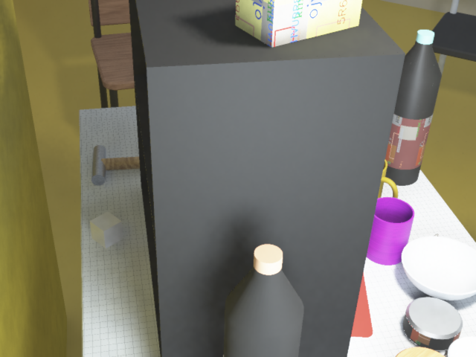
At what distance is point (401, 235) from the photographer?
3.603ft

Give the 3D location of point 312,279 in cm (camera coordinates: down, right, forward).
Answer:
(12.8, 9.4, 83.5)

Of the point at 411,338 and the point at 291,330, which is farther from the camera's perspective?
the point at 411,338

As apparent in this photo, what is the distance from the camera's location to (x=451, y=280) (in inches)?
43.49

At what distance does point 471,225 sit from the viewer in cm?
235.9

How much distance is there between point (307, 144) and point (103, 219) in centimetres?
55.0

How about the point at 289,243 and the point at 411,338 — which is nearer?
the point at 289,243

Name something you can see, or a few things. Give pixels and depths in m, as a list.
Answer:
- can [432, 323]: 0.981 m
- block [106, 230]: 1.130 m

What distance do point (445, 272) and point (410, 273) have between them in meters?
0.067

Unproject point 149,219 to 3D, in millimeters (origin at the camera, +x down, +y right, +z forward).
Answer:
(75, -164, 1211)

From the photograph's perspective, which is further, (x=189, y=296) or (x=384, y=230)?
(x=384, y=230)

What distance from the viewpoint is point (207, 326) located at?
0.849 metres

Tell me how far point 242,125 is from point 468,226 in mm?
1876

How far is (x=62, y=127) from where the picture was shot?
111.33 inches

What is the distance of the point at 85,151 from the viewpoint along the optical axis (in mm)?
1401

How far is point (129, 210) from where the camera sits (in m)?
1.238

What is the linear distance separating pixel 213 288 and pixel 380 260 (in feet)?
1.384

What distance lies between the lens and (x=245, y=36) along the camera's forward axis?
696mm
